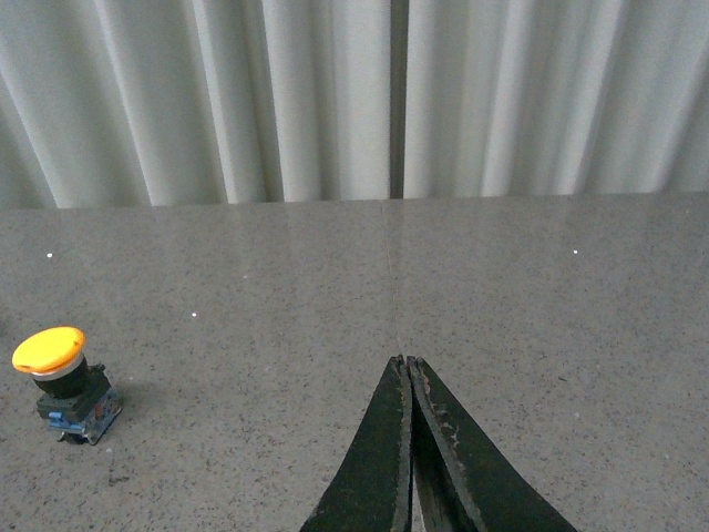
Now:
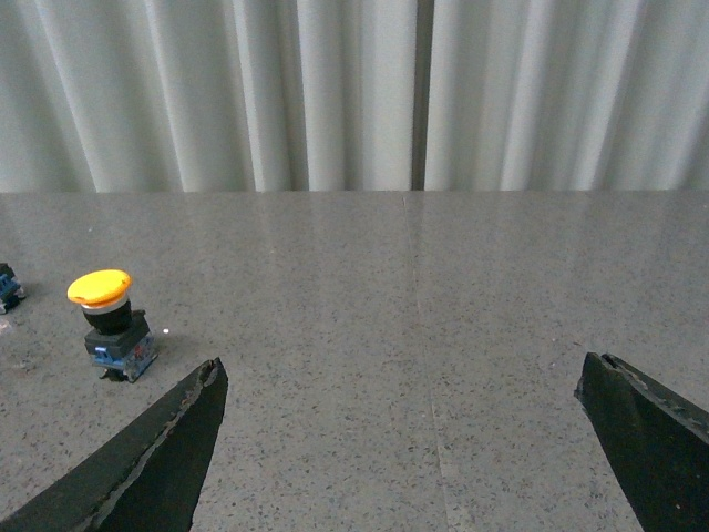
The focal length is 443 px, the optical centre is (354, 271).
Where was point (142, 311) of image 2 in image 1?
[101, 367]
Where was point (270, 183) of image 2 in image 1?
[243, 192]
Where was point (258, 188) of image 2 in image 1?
[230, 200]
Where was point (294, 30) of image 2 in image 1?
[261, 33]
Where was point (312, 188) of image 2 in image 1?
[287, 199]
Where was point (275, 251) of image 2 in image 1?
[248, 275]
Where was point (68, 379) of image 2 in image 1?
[22, 444]
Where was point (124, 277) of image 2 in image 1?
[77, 337]
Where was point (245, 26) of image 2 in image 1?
[207, 29]
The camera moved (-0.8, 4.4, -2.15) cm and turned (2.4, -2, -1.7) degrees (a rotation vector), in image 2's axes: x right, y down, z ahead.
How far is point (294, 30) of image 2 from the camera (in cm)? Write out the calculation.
In image 1: (261, 33)
Lens distortion: small
Without the rotation = (261, 33) rotated by (-2.4, 2, 1.7) degrees = (285, 55)
Shift in y = 55 - 30 = 25 px
Pixels from centre = 55 - 271 = -216 px
Depth = (focal length · move down - pixels from centre · move ahead) / shift = (443 · 4.4 - (-216) · (-2.15)) / 25 = (1949.2 - 464.4) / 25 = 1484.8 / 25 = 59.4 cm
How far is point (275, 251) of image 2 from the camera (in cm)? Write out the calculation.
In image 1: (248, 275)
Lens distortion: small
Without the rotation = (248, 275) rotated by (-2.4, 2, 1.7) degrees = (264, 291)
Shift in y = 291 - 251 = 40 px
Pixels from centre = 291 - 271 = 20 px
Depth = (focal length · move down - pixels from centre · move ahead) / shift = (443 · 4.4 - 20 · (-2.15)) / 40 = (1949.2 - (-43)) / 40 = 1992.2 / 40 = 49.8 cm
